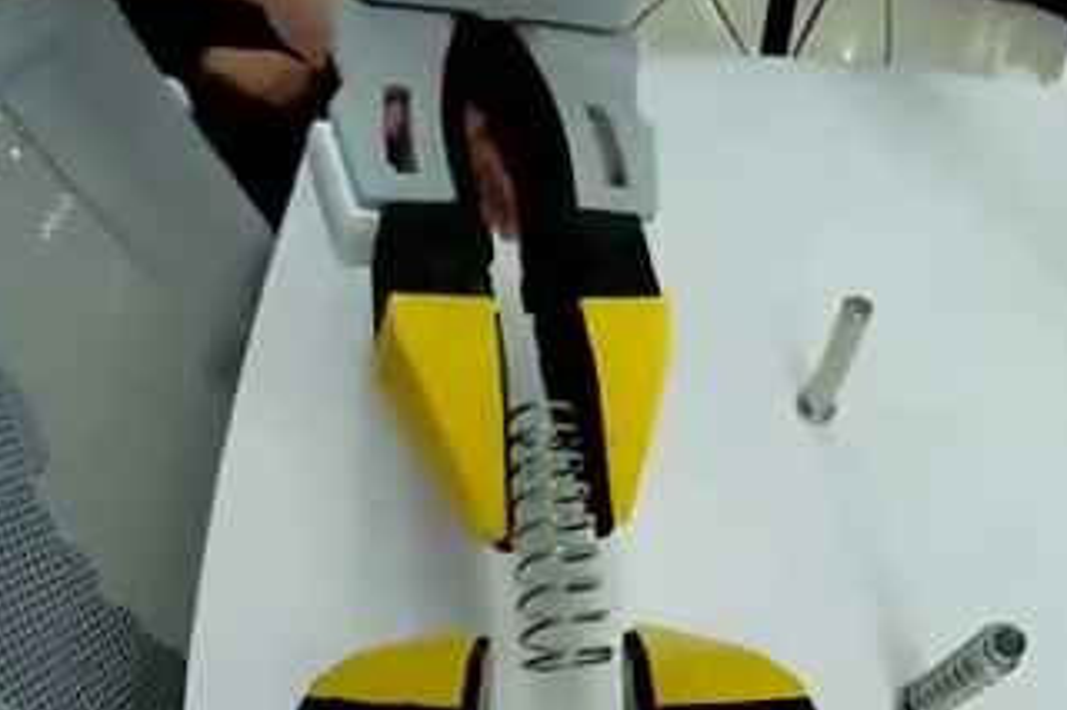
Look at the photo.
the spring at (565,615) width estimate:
1.6 centimetres
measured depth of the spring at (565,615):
12.1 centimetres
